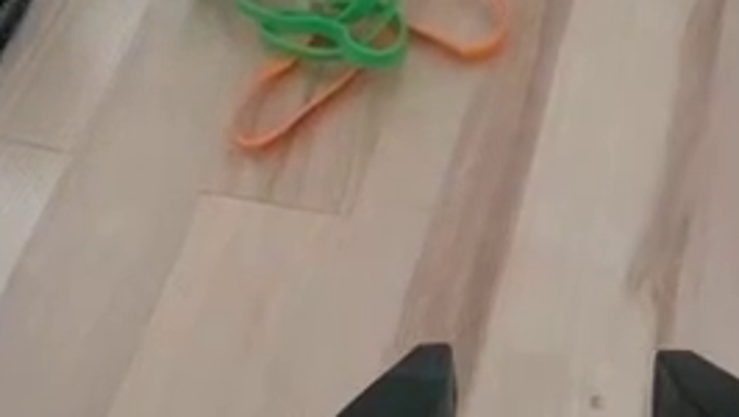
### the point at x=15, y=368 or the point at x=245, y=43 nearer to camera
The point at x=15, y=368.

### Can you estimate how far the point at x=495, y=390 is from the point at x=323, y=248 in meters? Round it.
0.06m.

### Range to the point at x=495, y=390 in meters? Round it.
0.23m.

